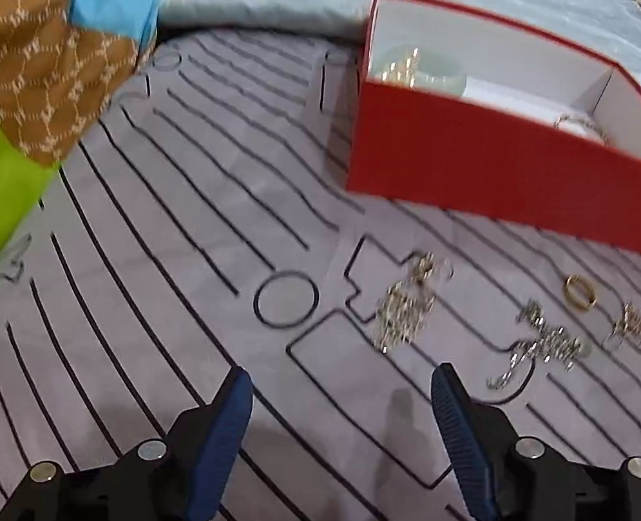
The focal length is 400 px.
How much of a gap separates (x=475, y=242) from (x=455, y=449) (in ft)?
0.398

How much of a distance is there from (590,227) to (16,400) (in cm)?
29.7

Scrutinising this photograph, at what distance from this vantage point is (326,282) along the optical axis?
0.166 metres

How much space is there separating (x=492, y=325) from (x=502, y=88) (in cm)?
24.1

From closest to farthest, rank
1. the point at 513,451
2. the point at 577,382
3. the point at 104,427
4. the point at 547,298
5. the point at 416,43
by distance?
1. the point at 513,451
2. the point at 104,427
3. the point at 577,382
4. the point at 547,298
5. the point at 416,43

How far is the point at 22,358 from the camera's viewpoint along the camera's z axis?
12.9cm

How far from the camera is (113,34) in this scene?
28.0cm

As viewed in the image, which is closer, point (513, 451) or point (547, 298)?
point (513, 451)

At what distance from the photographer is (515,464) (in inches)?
2.65

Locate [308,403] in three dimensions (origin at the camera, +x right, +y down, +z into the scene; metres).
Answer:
(-0.005, 0.051, 0.136)

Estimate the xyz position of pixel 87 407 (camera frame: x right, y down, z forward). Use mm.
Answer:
(-89, 55, 124)

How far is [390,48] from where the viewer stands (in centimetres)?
27.7

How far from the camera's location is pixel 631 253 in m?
0.194

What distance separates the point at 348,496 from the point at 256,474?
1.27 inches

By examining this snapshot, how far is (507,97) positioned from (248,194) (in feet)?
0.789

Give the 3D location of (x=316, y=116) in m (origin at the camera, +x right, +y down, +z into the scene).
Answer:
(-0.003, -0.090, 0.237)

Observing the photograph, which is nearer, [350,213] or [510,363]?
[510,363]

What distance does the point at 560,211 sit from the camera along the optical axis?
0.606 ft

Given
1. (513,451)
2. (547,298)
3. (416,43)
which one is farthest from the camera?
(416,43)

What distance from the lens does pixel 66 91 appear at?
0.275 metres

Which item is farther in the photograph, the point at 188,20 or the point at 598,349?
the point at 188,20

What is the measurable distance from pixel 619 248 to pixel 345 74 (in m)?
0.226

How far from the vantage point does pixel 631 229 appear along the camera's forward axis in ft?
0.595
